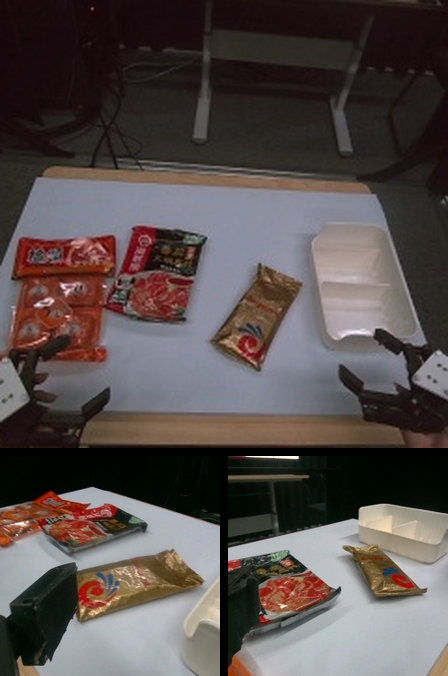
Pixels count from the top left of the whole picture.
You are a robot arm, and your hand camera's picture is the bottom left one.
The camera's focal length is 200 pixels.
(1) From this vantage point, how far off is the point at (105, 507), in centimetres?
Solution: 52.5 cm.
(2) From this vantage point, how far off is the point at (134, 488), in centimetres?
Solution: 164.0 cm.
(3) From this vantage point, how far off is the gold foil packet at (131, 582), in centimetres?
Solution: 28.5 cm.
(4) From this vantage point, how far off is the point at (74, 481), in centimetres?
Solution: 148.8 cm.
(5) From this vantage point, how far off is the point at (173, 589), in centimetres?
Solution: 28.3 cm.
